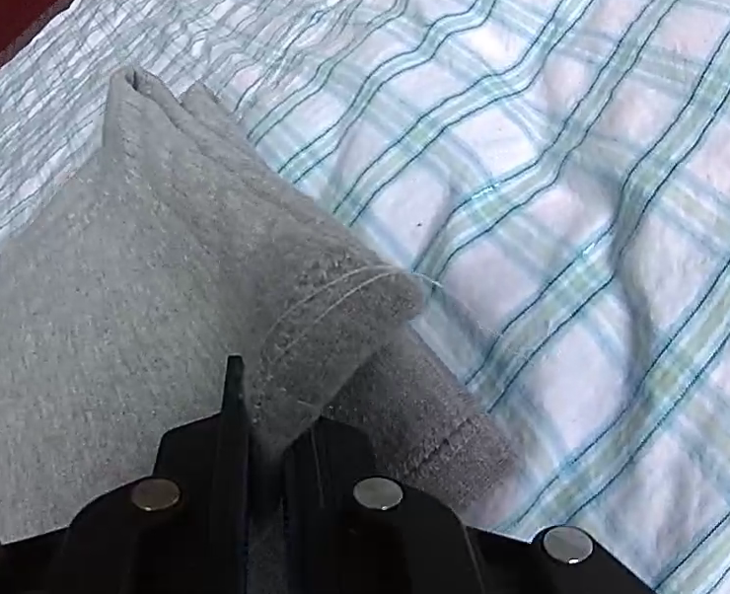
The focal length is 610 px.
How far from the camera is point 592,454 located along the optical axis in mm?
120

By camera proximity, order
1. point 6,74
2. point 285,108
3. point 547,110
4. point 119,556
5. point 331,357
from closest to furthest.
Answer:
1. point 119,556
2. point 331,357
3. point 547,110
4. point 285,108
5. point 6,74

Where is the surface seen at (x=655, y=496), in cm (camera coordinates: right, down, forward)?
(6.0, 4.1, 10.9)

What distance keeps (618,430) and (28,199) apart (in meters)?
0.394

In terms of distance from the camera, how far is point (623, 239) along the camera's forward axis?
0.133 meters

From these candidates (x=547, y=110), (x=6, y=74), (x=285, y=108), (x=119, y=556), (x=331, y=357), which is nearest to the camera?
(x=119, y=556)

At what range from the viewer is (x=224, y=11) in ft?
1.252

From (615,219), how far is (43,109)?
55.3 cm

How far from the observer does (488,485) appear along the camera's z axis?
0.121 meters

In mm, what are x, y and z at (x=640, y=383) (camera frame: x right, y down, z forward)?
(59, 19, 119)

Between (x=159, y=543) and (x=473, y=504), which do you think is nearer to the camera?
(x=159, y=543)

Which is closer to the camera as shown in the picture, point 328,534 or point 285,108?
point 328,534

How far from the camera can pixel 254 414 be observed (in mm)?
113

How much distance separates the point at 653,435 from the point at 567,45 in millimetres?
122

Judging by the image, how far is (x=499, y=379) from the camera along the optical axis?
0.444ft

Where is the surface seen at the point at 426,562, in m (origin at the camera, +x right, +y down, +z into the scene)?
(0.009, 0.033, 0.071)

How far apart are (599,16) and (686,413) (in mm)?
127

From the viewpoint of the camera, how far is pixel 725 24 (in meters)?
0.136

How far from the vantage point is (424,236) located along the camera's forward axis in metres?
0.161

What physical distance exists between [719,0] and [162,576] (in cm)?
19.2

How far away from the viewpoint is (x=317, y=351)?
0.386 ft

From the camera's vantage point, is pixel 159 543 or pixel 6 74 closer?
pixel 159 543
